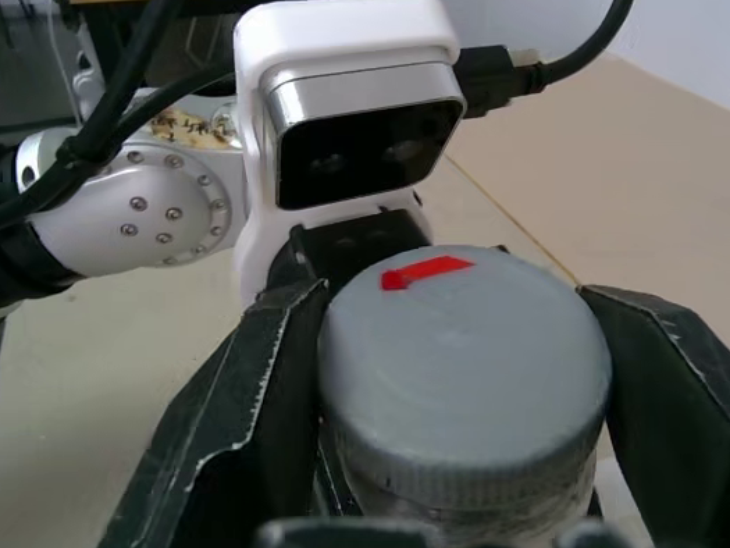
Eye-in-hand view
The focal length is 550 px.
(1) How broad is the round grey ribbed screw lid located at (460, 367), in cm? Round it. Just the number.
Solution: 4
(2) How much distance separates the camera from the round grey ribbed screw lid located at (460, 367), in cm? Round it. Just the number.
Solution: 8
